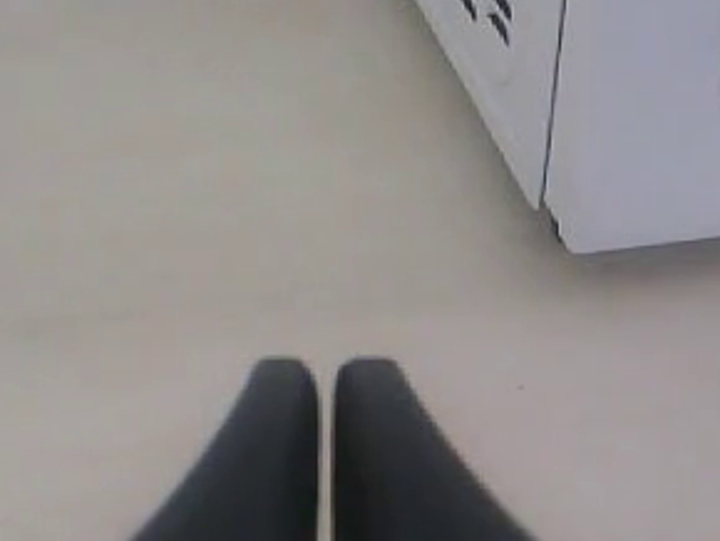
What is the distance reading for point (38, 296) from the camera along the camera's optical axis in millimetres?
431

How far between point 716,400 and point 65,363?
0.683 ft

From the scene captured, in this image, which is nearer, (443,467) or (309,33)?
(443,467)

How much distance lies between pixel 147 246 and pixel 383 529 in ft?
1.239

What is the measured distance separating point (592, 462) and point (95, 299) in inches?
7.04

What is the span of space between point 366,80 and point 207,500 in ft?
1.550

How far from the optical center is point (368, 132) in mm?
516

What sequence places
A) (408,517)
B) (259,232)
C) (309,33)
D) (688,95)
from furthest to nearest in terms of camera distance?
1. (309,33)
2. (259,232)
3. (688,95)
4. (408,517)

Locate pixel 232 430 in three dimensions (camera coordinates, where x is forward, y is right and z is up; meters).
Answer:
(0.098, -0.010, -0.013)

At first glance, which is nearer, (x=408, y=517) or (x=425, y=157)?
(x=408, y=517)

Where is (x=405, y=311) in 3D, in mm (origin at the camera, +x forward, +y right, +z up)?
(423, 16, -14)

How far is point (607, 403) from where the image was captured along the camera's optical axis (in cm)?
38.7

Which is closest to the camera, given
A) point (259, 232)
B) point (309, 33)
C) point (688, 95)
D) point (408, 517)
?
point (408, 517)

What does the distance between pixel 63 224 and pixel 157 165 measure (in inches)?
2.01

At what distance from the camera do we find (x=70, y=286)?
0.435 m

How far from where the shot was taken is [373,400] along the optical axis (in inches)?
4.24

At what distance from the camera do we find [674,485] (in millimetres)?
360

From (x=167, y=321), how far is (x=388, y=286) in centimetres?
7.8

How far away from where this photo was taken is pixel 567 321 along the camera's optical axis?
41.8 cm

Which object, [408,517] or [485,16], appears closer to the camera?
[408,517]

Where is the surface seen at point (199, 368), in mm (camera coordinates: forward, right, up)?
(401, -52, -32)

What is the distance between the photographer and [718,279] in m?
0.435

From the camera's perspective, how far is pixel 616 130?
37.7cm
